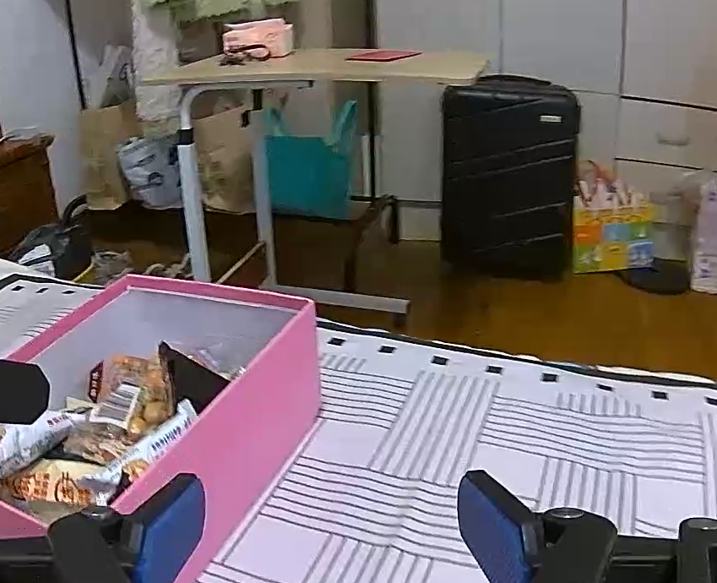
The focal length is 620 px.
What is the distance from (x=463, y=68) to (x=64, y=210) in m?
1.463

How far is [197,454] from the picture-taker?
1.214 feet

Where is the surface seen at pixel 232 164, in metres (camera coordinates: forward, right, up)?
(1.659, -0.336, 0.347)

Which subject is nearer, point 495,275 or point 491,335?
point 491,335

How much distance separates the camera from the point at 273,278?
157.2 centimetres

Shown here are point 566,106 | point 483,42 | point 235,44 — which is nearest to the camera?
point 235,44

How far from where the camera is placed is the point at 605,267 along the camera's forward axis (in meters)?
1.751

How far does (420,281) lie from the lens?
1.728 metres

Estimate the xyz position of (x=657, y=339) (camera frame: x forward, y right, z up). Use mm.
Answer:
(1460, 755, -108)

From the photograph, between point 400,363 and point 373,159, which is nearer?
point 400,363

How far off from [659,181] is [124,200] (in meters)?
1.629

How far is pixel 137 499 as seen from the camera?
1.038 ft

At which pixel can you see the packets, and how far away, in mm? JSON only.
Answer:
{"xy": [102, 434], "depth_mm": 399}

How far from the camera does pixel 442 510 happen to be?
435 millimetres

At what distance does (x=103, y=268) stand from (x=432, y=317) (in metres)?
0.915

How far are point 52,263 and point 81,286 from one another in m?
0.509

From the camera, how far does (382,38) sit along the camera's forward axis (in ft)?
5.546

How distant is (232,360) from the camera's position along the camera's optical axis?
56.7 cm
